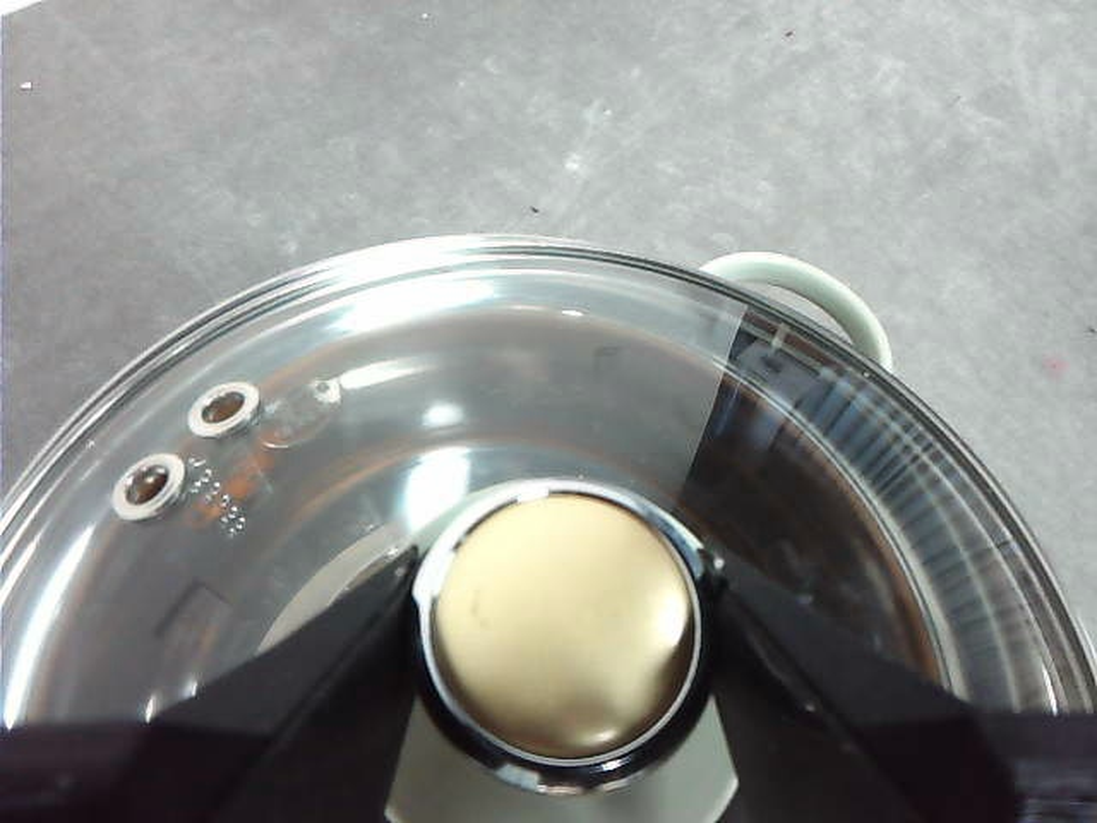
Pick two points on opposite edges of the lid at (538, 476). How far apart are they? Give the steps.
Actual size ≈ 21.4 cm
Opposite edges: (16, 485), (983, 470)
Size in pixels = √((983 − 16)² + (485 − 470)²) = 967 px
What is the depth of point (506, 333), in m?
0.207
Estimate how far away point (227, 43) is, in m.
0.450
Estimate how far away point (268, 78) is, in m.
0.439
